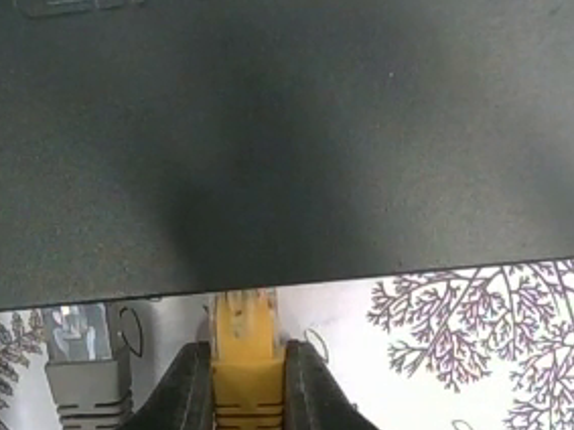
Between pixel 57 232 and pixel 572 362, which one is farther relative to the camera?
pixel 572 362

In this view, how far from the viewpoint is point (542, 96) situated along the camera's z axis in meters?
0.12

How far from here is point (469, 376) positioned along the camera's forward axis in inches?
5.93

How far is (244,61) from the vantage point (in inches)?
4.72

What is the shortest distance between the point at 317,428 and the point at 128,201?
47 mm

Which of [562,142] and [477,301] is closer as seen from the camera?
[562,142]

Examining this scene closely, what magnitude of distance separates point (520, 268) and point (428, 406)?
31mm

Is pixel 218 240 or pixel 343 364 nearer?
pixel 218 240

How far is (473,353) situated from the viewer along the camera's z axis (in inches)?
5.91

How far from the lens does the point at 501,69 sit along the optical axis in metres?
0.12

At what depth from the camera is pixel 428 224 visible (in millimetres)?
122

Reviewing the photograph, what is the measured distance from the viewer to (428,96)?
120 mm

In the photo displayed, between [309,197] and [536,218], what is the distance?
0.03 metres

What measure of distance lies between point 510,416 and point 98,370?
7.8 cm

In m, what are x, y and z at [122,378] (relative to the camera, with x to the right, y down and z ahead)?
(-0.031, 0.030, 0.146)

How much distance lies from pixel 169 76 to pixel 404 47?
0.115ft

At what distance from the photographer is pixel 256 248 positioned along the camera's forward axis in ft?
0.41

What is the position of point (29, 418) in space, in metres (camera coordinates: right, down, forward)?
(-0.051, 0.041, 0.155)

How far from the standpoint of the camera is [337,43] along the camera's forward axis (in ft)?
0.39

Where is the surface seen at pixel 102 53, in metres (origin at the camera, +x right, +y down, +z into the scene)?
(-0.028, -0.024, 0.120)
